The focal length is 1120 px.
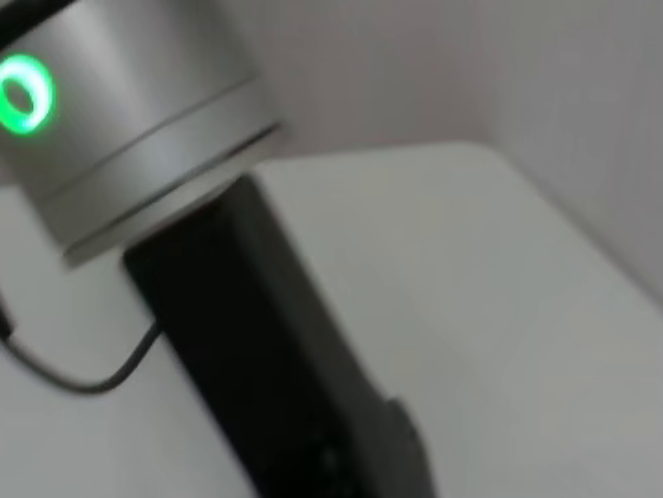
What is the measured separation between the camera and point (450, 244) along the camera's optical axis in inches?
25.45

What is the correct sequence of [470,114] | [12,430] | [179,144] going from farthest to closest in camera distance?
[470,114], [12,430], [179,144]

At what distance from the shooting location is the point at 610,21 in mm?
597

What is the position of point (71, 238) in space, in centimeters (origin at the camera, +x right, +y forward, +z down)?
(-5.6, 24.0, -0.2)

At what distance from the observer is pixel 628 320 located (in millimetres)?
587

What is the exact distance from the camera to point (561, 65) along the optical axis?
25.40 inches

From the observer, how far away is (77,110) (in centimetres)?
22.8

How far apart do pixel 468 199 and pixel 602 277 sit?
0.351 ft

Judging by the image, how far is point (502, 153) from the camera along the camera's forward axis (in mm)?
730

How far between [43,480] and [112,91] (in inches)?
11.05

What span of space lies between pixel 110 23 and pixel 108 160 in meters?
0.027

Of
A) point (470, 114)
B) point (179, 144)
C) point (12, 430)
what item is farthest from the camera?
point (470, 114)

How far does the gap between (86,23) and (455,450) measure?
318mm

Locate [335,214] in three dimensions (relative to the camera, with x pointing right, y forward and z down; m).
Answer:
(0.002, 0.671, -0.021)

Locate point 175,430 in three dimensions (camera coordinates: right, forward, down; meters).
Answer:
(-0.070, 0.498, 0.081)

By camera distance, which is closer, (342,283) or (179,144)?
(179,144)

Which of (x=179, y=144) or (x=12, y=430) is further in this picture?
(x=12, y=430)

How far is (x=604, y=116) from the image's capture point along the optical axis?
2.012 feet

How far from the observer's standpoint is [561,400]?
52.7 cm

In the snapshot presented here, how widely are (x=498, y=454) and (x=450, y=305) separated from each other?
0.118 meters

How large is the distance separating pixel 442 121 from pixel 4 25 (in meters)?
0.587

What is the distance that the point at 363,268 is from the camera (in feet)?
2.037

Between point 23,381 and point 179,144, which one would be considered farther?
point 23,381
